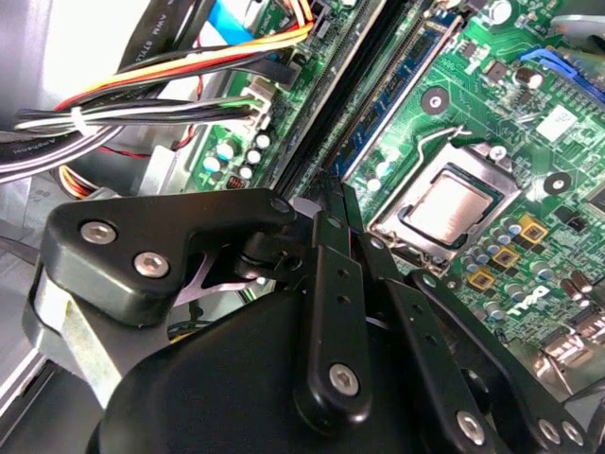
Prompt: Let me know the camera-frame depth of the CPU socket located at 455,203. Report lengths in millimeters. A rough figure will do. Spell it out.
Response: one hundred eighty-one millimetres

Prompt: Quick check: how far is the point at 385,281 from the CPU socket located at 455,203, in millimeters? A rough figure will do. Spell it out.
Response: ninety-five millimetres

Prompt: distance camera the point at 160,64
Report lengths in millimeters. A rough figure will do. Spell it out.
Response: one hundred twelve millimetres

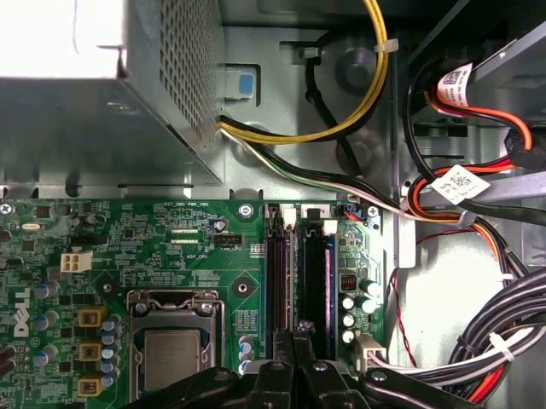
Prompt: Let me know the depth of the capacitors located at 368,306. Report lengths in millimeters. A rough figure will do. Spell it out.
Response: one hundred eighty-five millimetres

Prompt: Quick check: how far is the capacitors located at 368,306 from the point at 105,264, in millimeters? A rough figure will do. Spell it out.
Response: one hundred forty-eight millimetres

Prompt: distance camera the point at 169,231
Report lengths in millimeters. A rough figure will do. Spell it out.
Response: one hundred ninety millimetres

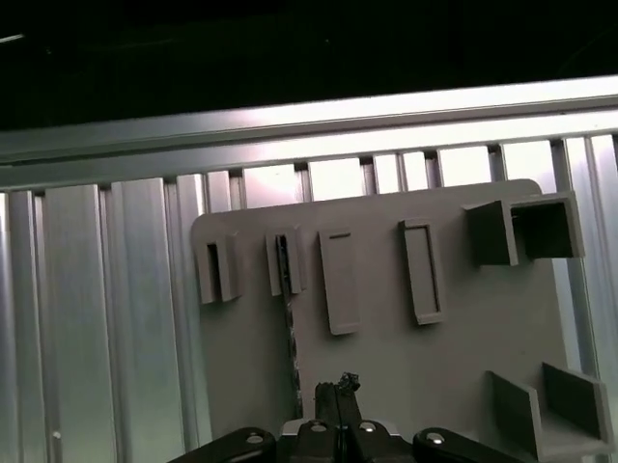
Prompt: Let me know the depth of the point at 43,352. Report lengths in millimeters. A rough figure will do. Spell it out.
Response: two hundred twenty millimetres

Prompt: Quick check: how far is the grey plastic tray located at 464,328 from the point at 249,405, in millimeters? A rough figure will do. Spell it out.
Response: one hundred thirty-one millimetres

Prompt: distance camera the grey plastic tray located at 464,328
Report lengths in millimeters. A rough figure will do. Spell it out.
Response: two hundred twenty millimetres

